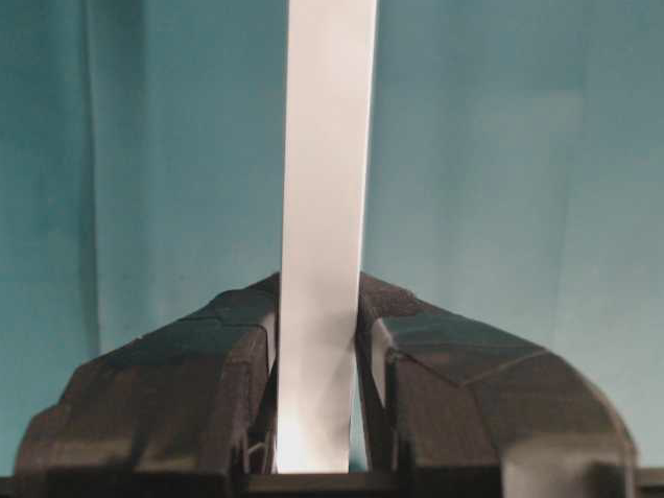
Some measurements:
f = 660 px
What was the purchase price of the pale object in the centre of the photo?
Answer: The price of the object cannot be determined from the photo.
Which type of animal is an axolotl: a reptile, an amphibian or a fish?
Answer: An amphibian
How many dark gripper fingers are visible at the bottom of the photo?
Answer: Two fingers
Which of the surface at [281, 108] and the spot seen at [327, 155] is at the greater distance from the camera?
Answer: The surface at [281, 108]
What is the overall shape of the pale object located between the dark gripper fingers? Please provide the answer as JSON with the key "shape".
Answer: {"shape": "long, narrow strip"}
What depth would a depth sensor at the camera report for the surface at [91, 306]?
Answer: 47.6 cm
